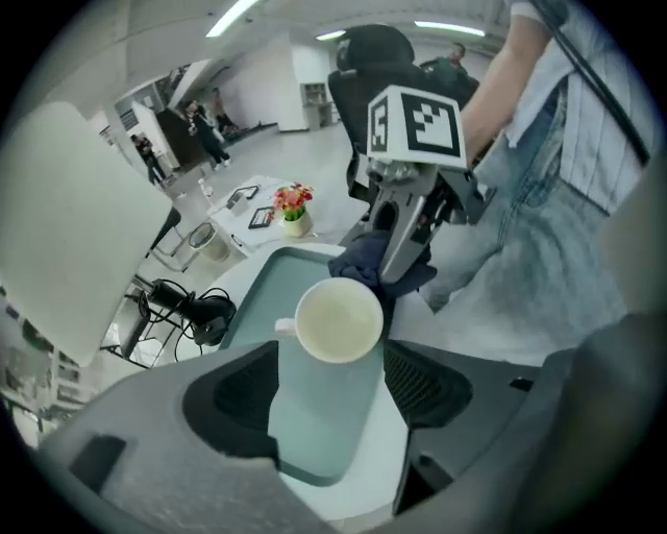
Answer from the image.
Input: Between pixel [236, 248] and pixel [261, 177], which is nearer the lens? Use a full sentence.
Output: Comparing how far pixel [261, 177] and pixel [236, 248] are from the camera, the nearer is pixel [261, 177].
Input: Tell me how far into the scene pixel [204, 160] sits, measured from the camera. In meters, please. Use a full sentence.
Output: From the viewpoint of this photo, pixel [204, 160] is 2.59 m away.
Input: Am I right that pixel [227, 294] is closer to the camera than pixel [252, 136], or not?
Output: yes
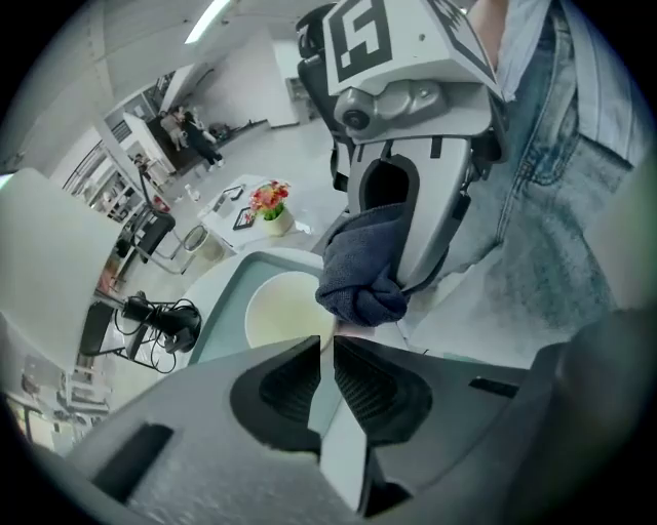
Input: Between pixel [221, 260] and pixel [412, 147], which is nearer the lens? Use a full sentence.
Output: Comparing how far pixel [412, 147] and pixel [221, 260] are from the camera, the nearer is pixel [412, 147].
Input: Tell me how far into the scene pixel [305, 237] sits, measured from the camera. In meters, please. Use a full sentence.
Output: From the viewpoint of this photo, pixel [305, 237] is 0.60 m away.
Input: Am I right that pixel [396, 290] is closer to the camera than pixel [203, 146], or not?
Output: yes
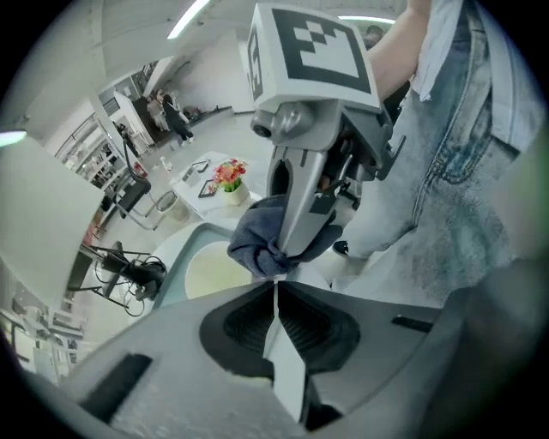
Input: Between pixel [337, 189] and pixel [211, 134], which is nearer the lens? Use a full sentence.
Output: Comparing how far pixel [211, 134] and pixel [337, 189] are from the camera, the nearer is pixel [337, 189].
Input: Tell me how far into the scene pixel [286, 231] sits, measured from the camera. In meters, please. Use a full sentence.
Output: From the viewpoint of this photo, pixel [286, 231] is 0.12 m away.
Input: Am I right that pixel [158, 196] is closer to the camera than pixel [194, 153], or not?
Output: yes
